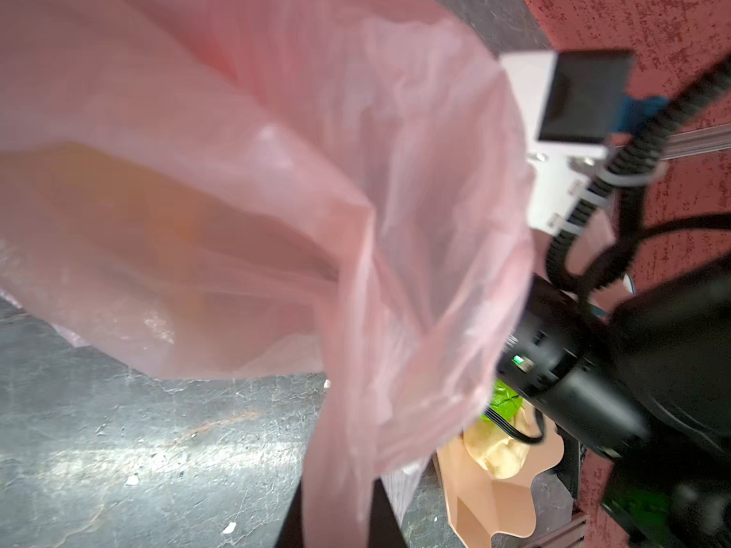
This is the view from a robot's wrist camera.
Question: Depth reading at point (194, 530), in millimeters? Number only.
Answer: 211

Question: The plastic bag at (332, 486) to point (187, 428), how far, in millimeters? Number only.
Answer: 179

Question: Looking at this photo, what's the depth of point (187, 428), in millimeters? Number only.
Answer: 206

Question: I'd like to know which is nearer the camera: the plastic bag at (332, 486) or point (42, 360).
Answer: plastic bag at (332, 486)

Question: Depth-wise, which is further back, point (651, 315) or point (444, 543)?
Answer: point (444, 543)

Question: What's nearer the camera in this picture, point (620, 154) or point (696, 238)?
Answer: point (620, 154)

